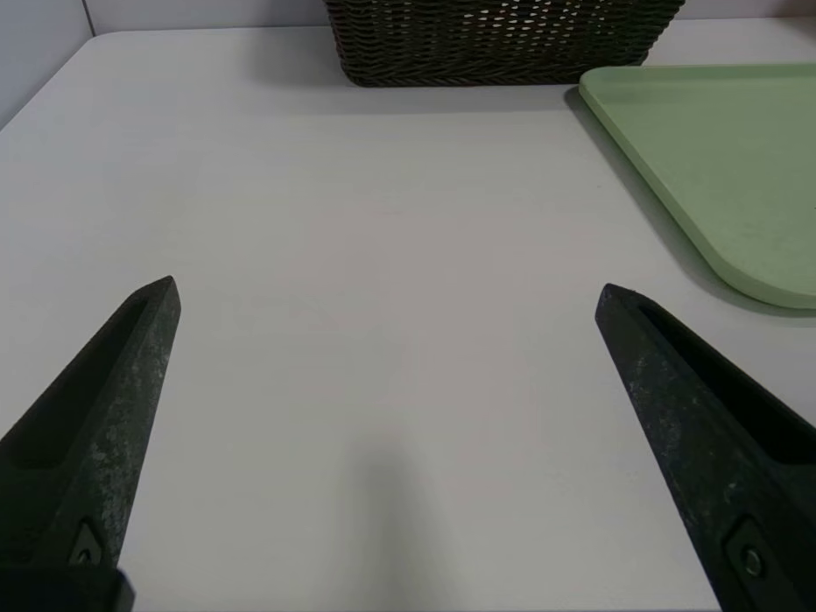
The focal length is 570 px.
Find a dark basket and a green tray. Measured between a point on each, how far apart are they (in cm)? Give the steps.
Dark basket: at (417, 38), depth ≈ 41.4 cm
Green tray: at (763, 145), depth ≈ 35.7 cm
Offset in the image plane ≈ 23.4 cm
Depth offset = 41.4 - 35.7 = 5.7 cm
Total distance = √(offset in the image plane² + depth offset²) = √(23.4² + 5.7²) = 24.1 cm
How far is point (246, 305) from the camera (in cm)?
26.3
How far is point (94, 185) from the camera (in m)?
0.35
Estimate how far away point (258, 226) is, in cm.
31.0
